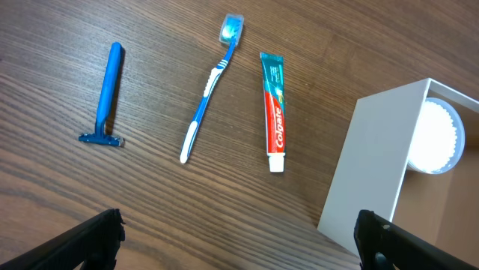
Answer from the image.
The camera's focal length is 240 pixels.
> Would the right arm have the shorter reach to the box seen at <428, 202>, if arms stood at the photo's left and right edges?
Yes
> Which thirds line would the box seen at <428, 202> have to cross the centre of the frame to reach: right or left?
Left
